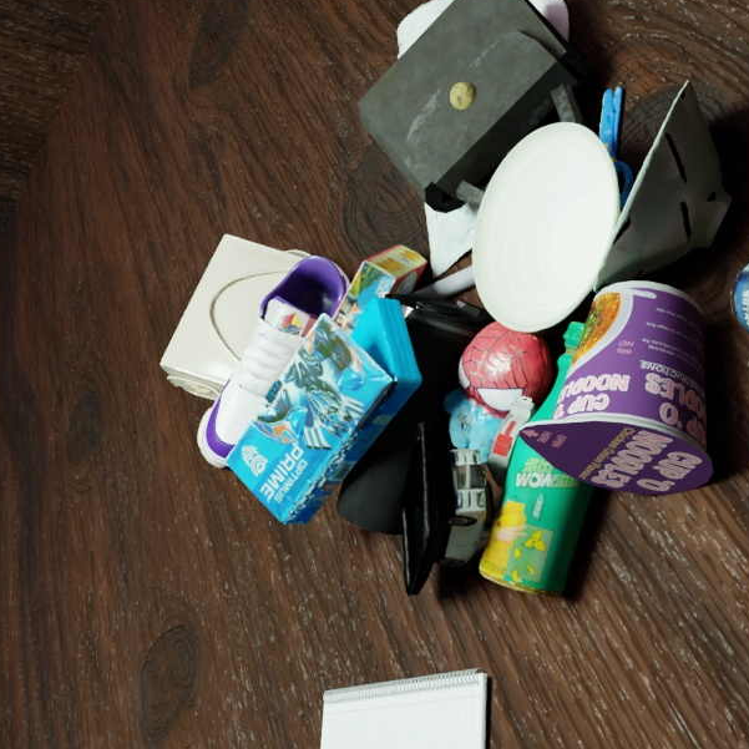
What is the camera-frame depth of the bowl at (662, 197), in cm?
85.5
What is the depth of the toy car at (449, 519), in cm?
93.8
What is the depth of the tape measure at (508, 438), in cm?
92.8
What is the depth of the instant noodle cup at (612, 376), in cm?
81.8
